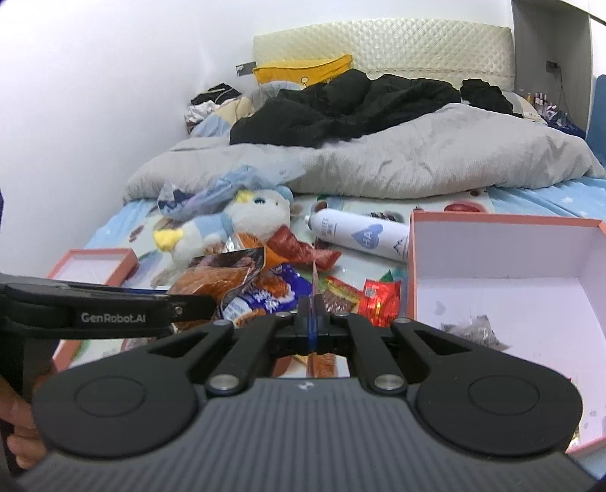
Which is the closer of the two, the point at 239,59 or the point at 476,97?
the point at 476,97

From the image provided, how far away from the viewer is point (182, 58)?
1582mm

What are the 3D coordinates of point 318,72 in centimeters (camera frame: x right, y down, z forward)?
(6.5, -101.4, 155.4)

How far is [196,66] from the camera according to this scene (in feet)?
5.77

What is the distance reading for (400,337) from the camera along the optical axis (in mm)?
79

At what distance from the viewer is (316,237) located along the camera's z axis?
52.4 centimetres

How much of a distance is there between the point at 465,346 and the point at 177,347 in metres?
0.08

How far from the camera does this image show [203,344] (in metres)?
0.07

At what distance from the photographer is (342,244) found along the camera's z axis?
0.47 meters

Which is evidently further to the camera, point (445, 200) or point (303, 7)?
point (303, 7)

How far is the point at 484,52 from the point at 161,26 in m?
2.13

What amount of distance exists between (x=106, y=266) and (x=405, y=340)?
0.69 metres

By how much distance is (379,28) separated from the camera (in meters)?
1.41

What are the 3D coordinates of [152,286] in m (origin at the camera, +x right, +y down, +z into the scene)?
(-0.298, 0.101, 0.475)

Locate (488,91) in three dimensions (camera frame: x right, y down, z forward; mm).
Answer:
(887, -699, 1037)

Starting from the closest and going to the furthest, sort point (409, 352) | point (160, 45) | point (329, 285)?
point (409, 352) < point (329, 285) < point (160, 45)

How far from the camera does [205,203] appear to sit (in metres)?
0.49

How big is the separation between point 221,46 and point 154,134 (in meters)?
0.93

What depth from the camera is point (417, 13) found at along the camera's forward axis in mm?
1312

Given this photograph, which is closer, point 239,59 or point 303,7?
point 303,7

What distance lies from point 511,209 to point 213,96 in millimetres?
1917

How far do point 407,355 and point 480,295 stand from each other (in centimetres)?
36.2

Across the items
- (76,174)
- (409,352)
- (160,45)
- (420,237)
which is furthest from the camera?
(160,45)
